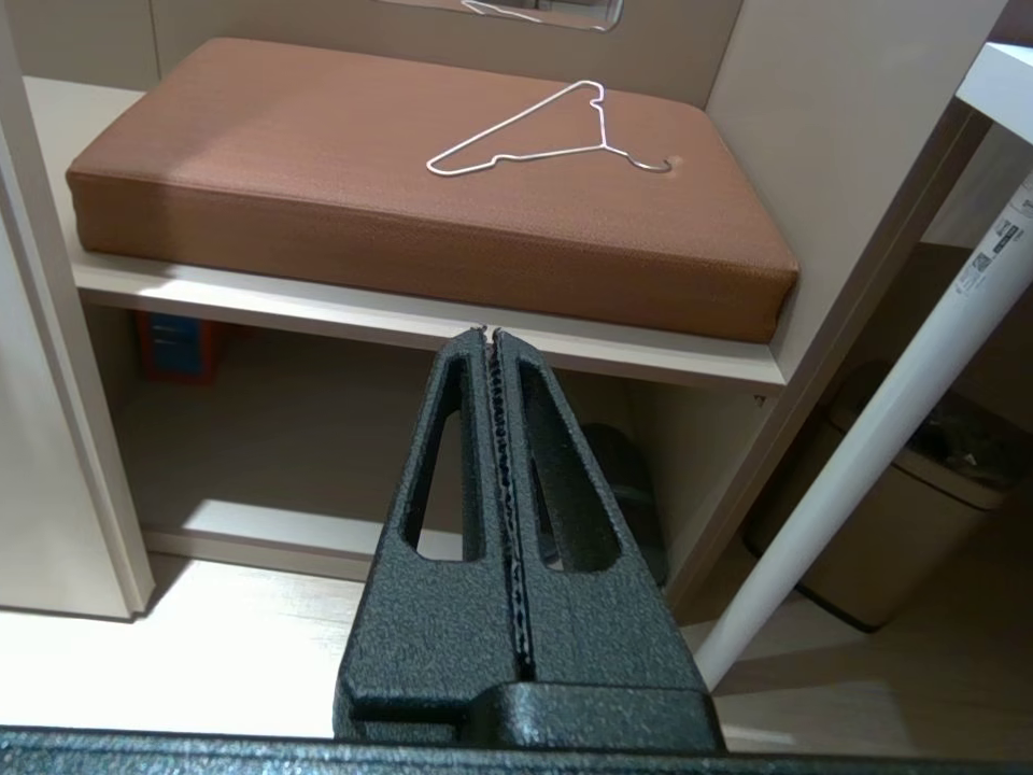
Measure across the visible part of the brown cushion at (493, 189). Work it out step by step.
Actual size: about 66.1 cm
Edge pixels: (100, 135), (777, 229)
Size in pixels = sqrt((777 - 100)^2 + (229 - 135)^2) = 683 px
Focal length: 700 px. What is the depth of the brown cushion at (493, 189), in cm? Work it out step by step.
Depth = focal length * actual size / size in pixels = 700 * 66.1 / 683 = 67.7 cm
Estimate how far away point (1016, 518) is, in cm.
110.5
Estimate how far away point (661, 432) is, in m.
0.92
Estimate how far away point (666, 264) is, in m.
0.63
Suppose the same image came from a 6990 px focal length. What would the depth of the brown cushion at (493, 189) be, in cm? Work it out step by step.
Depth = focal length * actual size / size in pixels = 6990 * 66.1 / 683 = 676.5 cm
